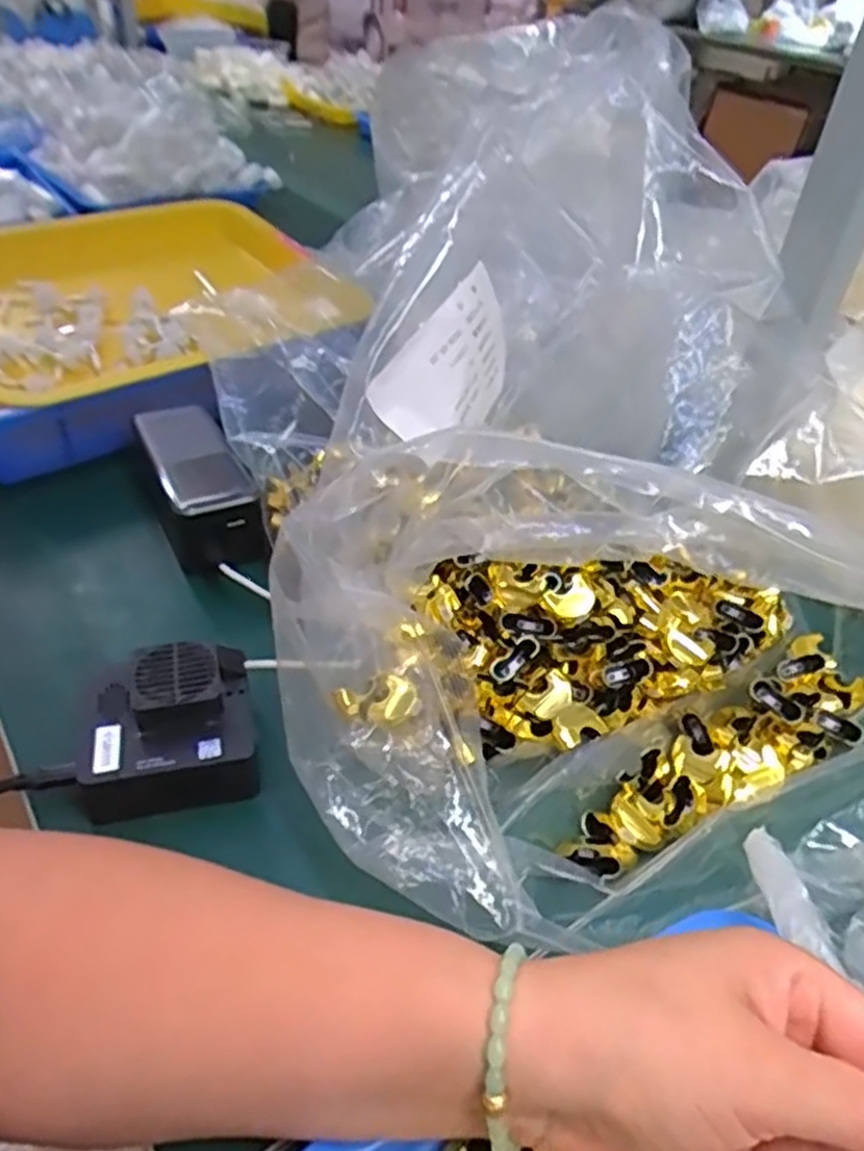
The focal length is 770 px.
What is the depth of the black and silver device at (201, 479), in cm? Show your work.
Opposite edges: (175, 408), (235, 565)
Physical span ~ 11.4 cm
Apparent span = sqrt((235 - 175)**2 + (565 - 408)**2) = 168 px
Distance from the camera = focal length * physical span / apparent span = 770 * 11.4 / 168 = 52.2 cm
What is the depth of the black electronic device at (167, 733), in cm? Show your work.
Opposite edges: (167, 643), (167, 812)
Physical span ~ 8.1 cm
Apparent span = 812 - 643 = 169 px
Distance from the camera = focal length * physical span / apparent span = 770 * 8.1 / 169 = 36.9 cm
